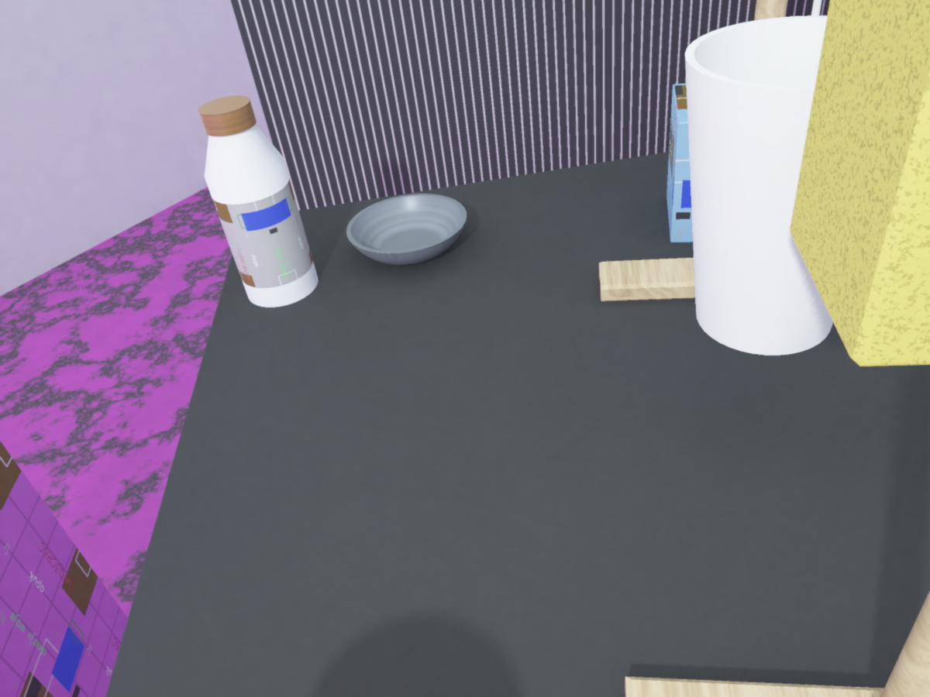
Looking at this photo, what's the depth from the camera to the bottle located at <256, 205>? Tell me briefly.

Depth: 43.8 centimeters.

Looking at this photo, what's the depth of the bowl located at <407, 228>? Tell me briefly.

Depth: 53.5 centimeters.

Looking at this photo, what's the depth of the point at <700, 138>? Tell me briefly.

Depth: 26.4 centimeters.

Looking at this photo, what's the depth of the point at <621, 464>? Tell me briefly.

Depth: 34.0 centimeters.

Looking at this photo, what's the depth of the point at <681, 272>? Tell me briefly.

Depth: 43.6 centimeters.

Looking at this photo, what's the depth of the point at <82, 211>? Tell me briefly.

Depth: 247.1 centimeters.

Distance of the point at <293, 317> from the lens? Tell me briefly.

Around 46.9 centimeters.

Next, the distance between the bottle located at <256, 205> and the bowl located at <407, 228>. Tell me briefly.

Estimated: 12.8 centimeters.

